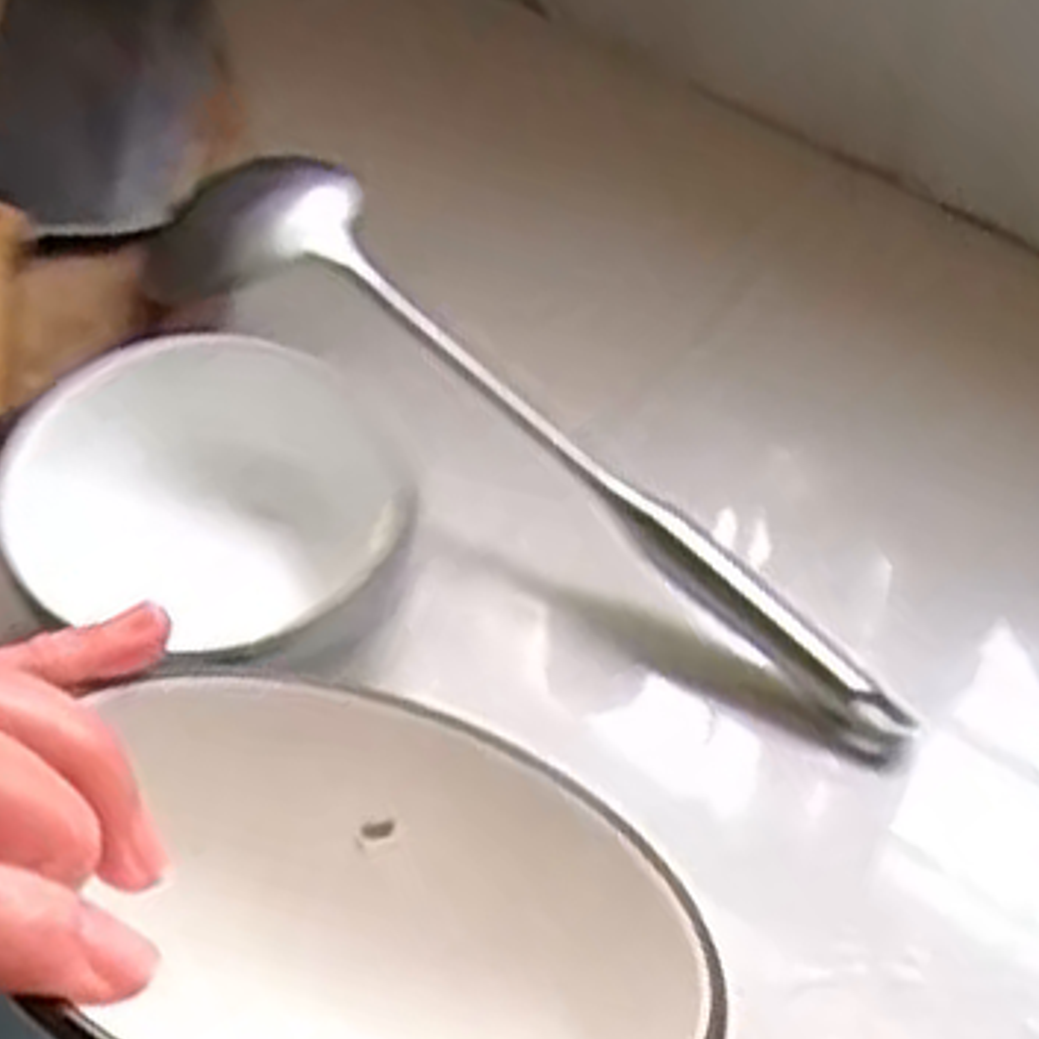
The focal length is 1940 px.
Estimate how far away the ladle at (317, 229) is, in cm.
72.6
